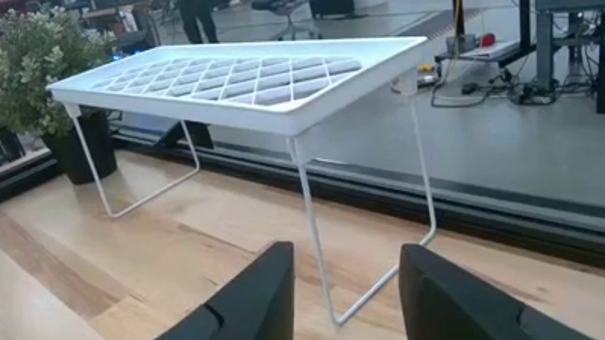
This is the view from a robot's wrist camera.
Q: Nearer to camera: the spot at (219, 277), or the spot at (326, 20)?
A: The spot at (219, 277).
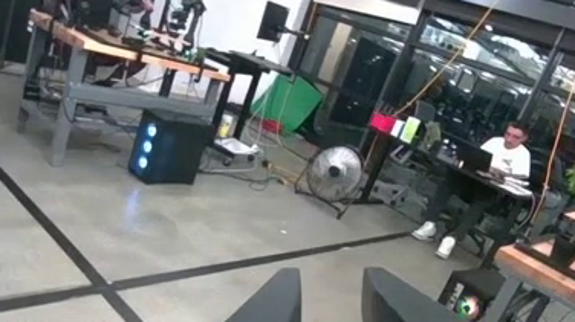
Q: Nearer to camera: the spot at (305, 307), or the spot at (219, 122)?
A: The spot at (305, 307).
